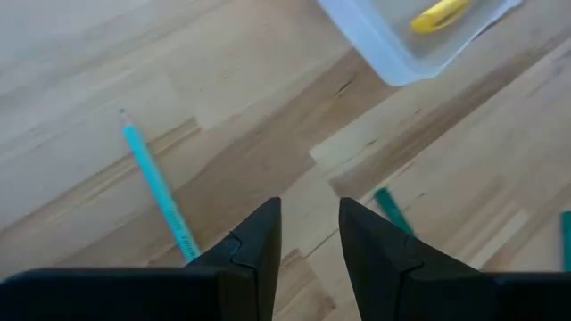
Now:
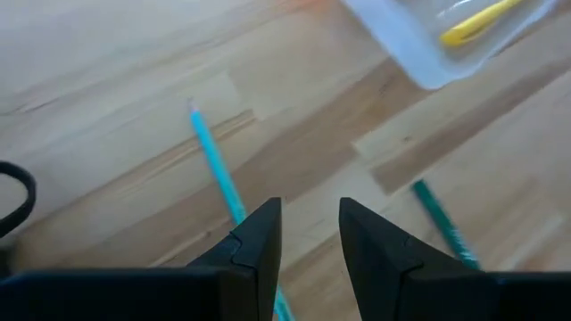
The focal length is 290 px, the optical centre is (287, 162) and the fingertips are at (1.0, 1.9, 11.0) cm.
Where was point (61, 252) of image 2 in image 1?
out of view
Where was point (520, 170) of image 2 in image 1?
[488, 172]
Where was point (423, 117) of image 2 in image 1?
[388, 117]
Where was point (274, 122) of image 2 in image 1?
[221, 131]
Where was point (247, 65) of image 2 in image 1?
[189, 65]
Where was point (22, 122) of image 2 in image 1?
out of view
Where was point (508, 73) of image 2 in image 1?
[481, 64]
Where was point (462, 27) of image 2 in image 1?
[434, 12]
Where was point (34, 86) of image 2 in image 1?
out of view
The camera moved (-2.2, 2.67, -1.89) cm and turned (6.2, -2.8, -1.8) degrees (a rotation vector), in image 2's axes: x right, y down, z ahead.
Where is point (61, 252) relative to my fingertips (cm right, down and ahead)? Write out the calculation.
In image 1: out of view, so can't triangulate
Estimated depth ≈ 15.8 cm
Right of the camera ≈ -12.5 cm
Down from the camera ≈ 5.0 cm
From the fingertips = (right, down, depth) - fingertips = (-12.5, 5.0, 15.8) - (1.0, 1.9, 11.0) = (-13.5, 3.1, 4.8) cm
If I closed now, would that point be between the fingertips? no
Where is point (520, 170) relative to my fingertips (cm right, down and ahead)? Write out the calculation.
In image 1: (488, 172)
Lens distortion: small
Corrected for the turn = (488, 172) rotated by (-6.2, 2.8, 1.8) degrees = (511, 211)
Disparity in y = 211 - 170 = 41 px
Pixels from centre = 211 - 162 = 49 px
Depth = (focal length · move down - pixels from centre · move ahead) / disparity = (290 · 2.67 - 49 · (-1.89)) / 41 = (774.3 - (-92.61)) / 41 = 866.91 / 41 = 21.1 cm
Right of the camera ≈ 17.2 cm
Down from the camera ≈ 0.6 cm
From the fingertips = (right, down, depth) - fingertips = (17.2, 0.6, 21.1) - (1.0, 1.9, 11.0) = (16.2, -1.3, 10.1) cm
If I closed now, would that point be between the fingertips? no
